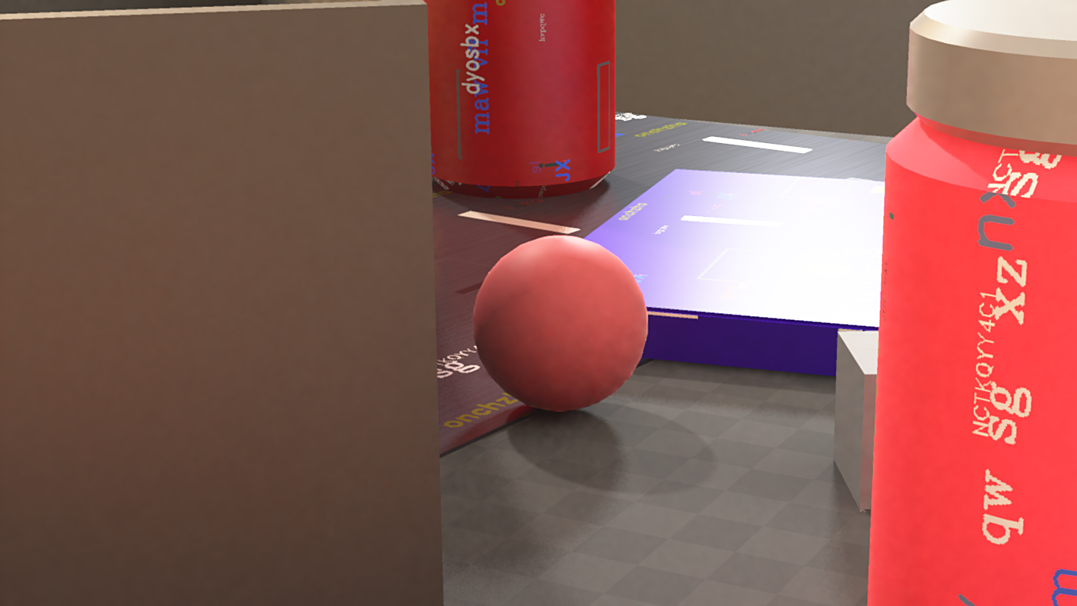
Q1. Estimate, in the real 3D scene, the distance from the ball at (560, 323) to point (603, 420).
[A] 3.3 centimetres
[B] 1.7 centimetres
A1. A

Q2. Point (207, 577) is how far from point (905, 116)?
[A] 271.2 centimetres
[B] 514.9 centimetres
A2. A

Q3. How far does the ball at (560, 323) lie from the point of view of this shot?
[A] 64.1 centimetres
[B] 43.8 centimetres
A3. B

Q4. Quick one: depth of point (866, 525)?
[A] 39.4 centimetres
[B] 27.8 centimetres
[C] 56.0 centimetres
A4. A

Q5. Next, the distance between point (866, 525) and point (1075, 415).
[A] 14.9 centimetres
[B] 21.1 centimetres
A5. A

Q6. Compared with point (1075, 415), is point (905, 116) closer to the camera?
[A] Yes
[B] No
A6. B

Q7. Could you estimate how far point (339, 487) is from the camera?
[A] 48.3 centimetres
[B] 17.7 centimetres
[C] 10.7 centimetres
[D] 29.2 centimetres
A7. D

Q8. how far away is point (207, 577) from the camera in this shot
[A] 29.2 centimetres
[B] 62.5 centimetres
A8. A

